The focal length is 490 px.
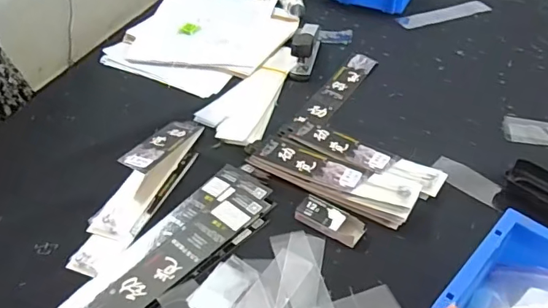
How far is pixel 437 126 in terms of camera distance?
68.1cm

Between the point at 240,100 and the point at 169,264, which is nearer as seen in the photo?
the point at 169,264

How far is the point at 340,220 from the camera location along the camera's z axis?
1.779 ft

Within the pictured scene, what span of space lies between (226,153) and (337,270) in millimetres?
223

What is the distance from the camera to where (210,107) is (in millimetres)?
703

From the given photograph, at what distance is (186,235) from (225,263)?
5.4 centimetres

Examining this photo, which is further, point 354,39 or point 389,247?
point 354,39

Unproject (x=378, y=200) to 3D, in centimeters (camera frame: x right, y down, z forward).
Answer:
(11.9, 5.3, 55.1)

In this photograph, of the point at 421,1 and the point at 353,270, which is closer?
the point at 353,270

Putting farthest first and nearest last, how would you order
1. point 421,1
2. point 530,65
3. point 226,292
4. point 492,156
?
1. point 421,1
2. point 530,65
3. point 492,156
4. point 226,292

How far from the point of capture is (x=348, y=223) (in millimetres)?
545

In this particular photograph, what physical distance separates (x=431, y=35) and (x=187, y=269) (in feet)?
1.985

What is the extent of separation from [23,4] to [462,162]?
4.488 feet

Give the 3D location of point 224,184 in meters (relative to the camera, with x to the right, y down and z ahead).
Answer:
(-0.059, 0.037, 0.584)

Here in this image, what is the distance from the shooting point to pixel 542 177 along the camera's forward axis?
1.904 feet

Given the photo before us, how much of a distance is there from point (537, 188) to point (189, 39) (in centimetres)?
56.9

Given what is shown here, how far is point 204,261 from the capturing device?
51.3 cm

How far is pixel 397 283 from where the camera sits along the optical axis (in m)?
0.497

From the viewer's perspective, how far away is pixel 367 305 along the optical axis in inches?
18.92

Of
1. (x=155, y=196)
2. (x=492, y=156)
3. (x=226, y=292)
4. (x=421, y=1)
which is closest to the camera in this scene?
(x=226, y=292)

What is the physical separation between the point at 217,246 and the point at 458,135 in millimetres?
369

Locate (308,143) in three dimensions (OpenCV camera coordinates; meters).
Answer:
(0.046, -0.013, 0.636)

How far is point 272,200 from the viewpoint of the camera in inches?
22.74
